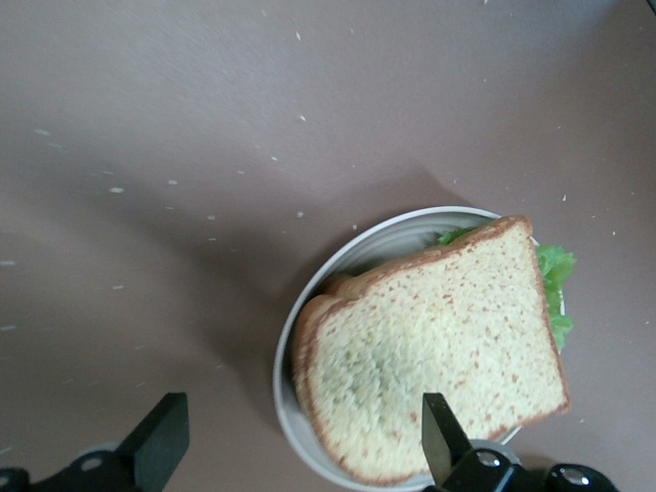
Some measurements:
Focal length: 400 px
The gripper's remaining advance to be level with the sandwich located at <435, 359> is 4.0 centimeters.
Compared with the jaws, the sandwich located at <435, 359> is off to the right.
